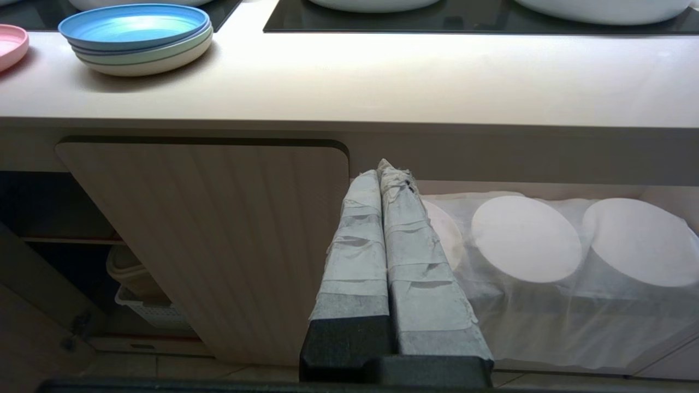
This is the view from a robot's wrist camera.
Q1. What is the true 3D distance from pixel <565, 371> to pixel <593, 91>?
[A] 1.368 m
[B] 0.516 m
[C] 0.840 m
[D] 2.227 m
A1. C

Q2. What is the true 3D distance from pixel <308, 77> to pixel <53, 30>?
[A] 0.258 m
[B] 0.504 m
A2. B

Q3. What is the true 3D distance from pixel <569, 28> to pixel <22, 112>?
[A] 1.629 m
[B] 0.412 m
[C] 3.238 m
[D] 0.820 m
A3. D

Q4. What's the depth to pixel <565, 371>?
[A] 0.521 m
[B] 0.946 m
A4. B

